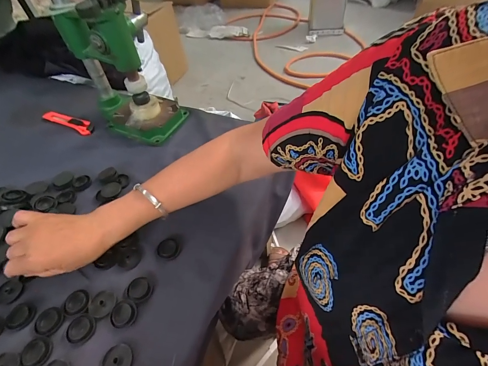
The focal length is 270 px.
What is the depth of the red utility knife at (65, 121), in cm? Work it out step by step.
Edges: (45, 113), (92, 132)
Actual span parallel to the image plane ≈ 11.3 cm
Span in pixels = √((92 − 45)² + (132 − 113)²) = 51 px
Distance from the camera = focal length × actual span ÷ span in pixels = 270 × 11.3 ÷ 51 = 59.8 cm
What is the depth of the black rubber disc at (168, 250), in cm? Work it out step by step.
Edges: (156, 249), (180, 248)
Actual span parallel to the image plane ≈ 3.5 cm
Span in pixels = √((180 − 156)² + (249 − 248)²) = 24 px
Distance from the camera = focal length × actual span ÷ span in pixels = 270 × 3.5 ÷ 24 = 39.4 cm
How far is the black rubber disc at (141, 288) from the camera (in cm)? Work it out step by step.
Edges: (126, 289), (152, 289)
Actual span parallel to the image plane ≈ 3.5 cm
Span in pixels = 152 − 126 = 26 px
Distance from the camera = focal length × actual span ÷ span in pixels = 270 × 3.5 ÷ 26 = 36.3 cm
